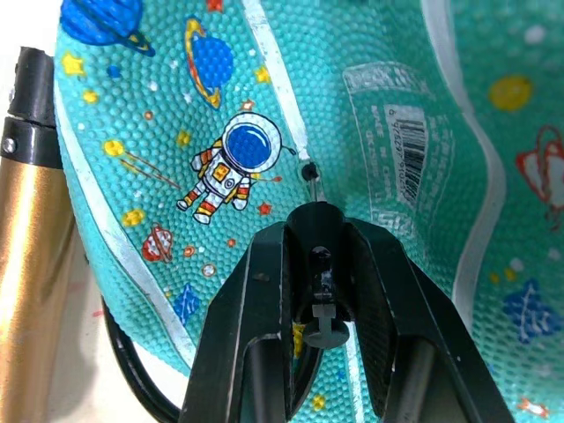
**Question:** distance camera the spot at 378,270
A) 4.0 in B) 8.5 in C) 5.8 in D) 2.7 in
**Answer:** D) 2.7 in

**Question:** Who is nearer to the camera, the spot at 173,77 or the spot at 51,336?
A) the spot at 173,77 B) the spot at 51,336
**Answer:** A) the spot at 173,77

**Question:** What's the distance between the spot at 550,324 and the ball at pixel 424,88?
A) 2.2 in B) 4.4 in
**Answer:** A) 2.2 in

